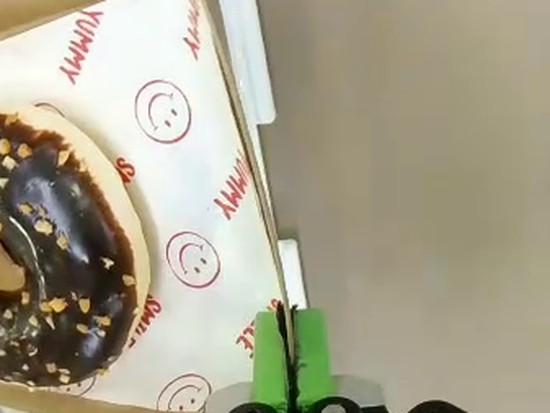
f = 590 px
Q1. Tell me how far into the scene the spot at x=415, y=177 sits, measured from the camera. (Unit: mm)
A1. about 456 mm

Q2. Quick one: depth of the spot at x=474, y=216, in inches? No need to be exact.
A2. about 18 in

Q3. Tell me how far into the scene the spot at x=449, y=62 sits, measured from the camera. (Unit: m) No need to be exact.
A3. about 0.42 m

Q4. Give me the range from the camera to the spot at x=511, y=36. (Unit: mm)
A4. about 403 mm

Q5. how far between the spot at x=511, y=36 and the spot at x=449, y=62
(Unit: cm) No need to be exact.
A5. about 5 cm

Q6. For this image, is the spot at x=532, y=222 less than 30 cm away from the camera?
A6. no

